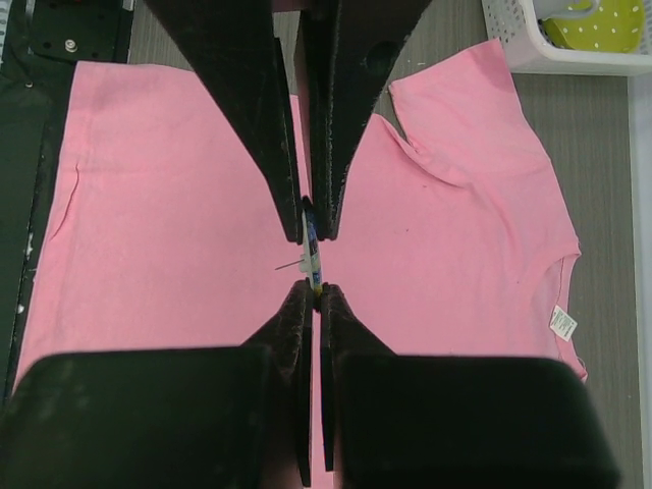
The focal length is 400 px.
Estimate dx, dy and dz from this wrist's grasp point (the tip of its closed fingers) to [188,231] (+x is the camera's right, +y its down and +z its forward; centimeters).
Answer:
(-13.5, -3.0, 24.8)

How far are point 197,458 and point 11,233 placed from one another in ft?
1.38

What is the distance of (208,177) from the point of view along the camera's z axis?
16.07 inches

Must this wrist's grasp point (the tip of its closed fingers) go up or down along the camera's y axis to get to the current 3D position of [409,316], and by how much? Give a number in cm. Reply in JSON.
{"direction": "down", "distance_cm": 6.6}

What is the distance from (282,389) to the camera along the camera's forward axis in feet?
0.16

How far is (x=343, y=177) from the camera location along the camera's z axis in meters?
0.12

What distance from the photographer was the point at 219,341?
0.40m

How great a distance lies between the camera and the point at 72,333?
358 millimetres

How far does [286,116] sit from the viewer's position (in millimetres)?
101

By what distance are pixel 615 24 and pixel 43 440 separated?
2.581 ft

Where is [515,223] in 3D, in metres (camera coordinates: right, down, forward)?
(0.247, -0.027, 0.520)

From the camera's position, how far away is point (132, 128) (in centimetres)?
39.0

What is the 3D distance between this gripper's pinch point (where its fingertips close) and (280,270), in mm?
276

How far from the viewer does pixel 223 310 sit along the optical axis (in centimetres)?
40.0

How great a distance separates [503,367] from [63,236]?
0.42 metres

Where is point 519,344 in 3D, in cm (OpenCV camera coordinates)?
(24.4, 12.8, 50.4)

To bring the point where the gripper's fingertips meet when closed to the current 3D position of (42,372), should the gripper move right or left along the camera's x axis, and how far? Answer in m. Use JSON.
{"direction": "left", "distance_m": 0.022}

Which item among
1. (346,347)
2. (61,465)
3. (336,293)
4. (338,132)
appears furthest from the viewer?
(336,293)

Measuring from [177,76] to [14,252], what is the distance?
8.88 inches

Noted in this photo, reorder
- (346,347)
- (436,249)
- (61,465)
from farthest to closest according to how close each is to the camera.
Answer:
(436,249) → (346,347) → (61,465)

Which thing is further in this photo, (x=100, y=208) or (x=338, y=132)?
(x=100, y=208)

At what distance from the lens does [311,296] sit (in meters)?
0.13

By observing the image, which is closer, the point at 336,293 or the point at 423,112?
the point at 336,293

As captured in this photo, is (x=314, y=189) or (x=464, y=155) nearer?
(x=314, y=189)

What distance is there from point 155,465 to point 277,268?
39.3 centimetres

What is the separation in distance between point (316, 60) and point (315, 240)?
5.7cm

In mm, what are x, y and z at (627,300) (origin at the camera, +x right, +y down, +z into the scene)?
(437, 82, 576)
